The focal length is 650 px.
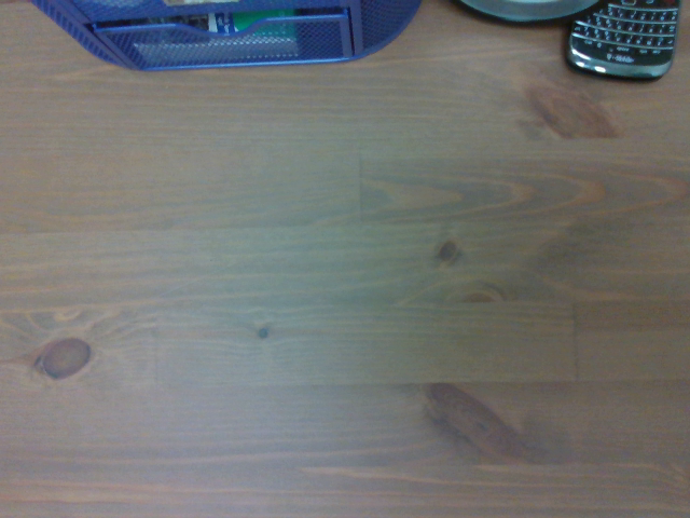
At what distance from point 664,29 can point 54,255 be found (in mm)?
370

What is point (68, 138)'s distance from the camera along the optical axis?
15.51 inches

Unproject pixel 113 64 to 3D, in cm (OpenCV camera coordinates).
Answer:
(-13.8, -11.2, 39.1)

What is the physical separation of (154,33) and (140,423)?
214mm

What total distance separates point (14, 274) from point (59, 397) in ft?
0.252

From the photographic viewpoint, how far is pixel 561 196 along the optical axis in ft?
1.237

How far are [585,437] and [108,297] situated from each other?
0.278m

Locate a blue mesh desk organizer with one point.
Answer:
(232, 30)

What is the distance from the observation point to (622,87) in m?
0.378

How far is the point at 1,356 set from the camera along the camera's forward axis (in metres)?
0.378

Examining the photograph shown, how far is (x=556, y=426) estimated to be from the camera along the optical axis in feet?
1.174

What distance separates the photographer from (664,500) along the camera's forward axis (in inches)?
13.80

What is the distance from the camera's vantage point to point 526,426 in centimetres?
35.9

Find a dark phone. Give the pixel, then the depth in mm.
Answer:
(625,38), 369 mm

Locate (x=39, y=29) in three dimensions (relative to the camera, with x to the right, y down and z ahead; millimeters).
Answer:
(-186, -135, 400)

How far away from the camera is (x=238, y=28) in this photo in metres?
0.352
